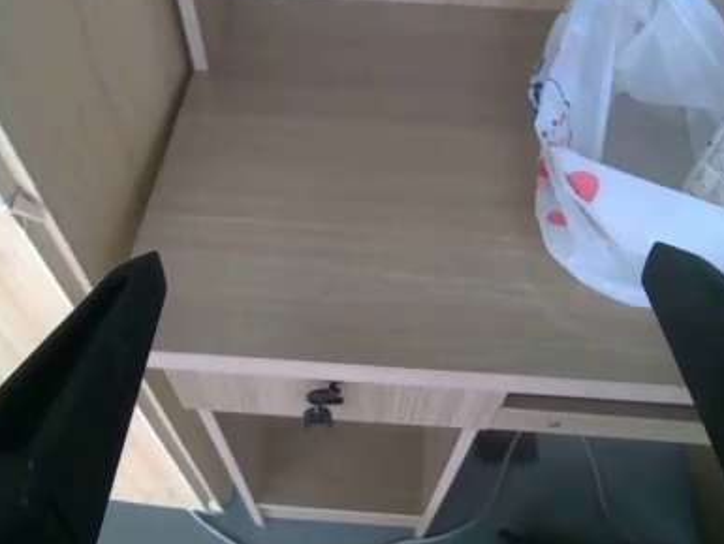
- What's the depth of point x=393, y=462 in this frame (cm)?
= 100.1
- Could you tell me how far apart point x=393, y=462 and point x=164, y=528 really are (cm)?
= 40.4
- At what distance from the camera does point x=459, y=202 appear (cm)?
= 54.5
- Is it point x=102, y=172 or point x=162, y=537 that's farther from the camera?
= point x=162, y=537
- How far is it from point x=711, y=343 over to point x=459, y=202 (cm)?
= 44.3
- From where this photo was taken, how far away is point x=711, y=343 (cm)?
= 10.8
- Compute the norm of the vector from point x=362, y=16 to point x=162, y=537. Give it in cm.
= 85.9
